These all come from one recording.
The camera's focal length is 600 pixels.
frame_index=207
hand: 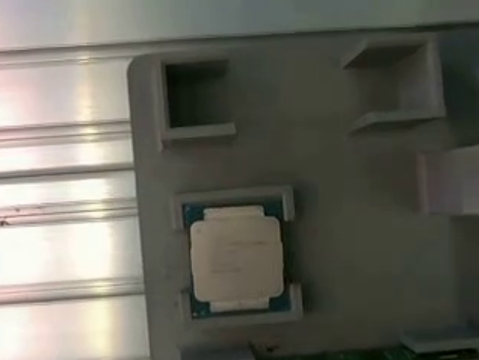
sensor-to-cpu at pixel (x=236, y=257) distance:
28.2 centimeters
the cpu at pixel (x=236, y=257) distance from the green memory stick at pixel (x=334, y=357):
7.1 centimeters
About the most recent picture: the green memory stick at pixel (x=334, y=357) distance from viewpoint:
29.6 centimeters
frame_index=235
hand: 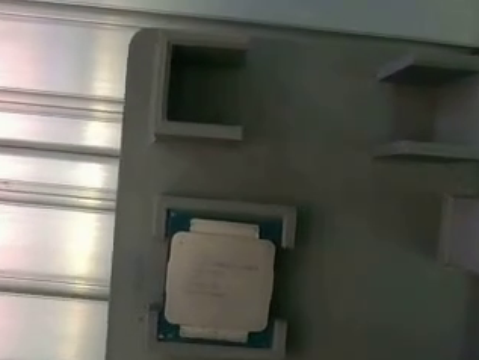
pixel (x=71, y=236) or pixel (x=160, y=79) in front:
Pixel (x=160, y=79)
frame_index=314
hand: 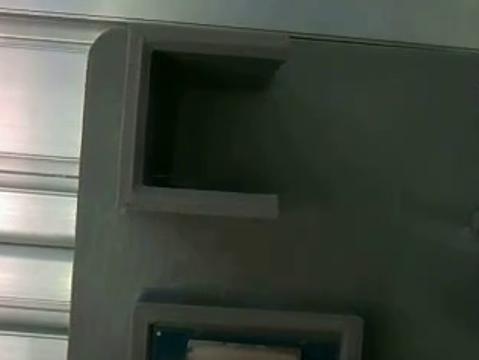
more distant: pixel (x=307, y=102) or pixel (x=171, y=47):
Pixel (x=307, y=102)
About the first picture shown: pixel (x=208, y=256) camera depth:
28.1 centimeters
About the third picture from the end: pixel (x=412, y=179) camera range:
30.7 centimeters
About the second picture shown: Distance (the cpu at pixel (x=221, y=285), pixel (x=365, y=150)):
8.5 centimeters
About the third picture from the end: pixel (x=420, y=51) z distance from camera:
27.7 centimeters
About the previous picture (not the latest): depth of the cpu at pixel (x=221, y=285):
24.3 centimeters
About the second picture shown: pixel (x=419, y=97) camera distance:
26.3 centimeters
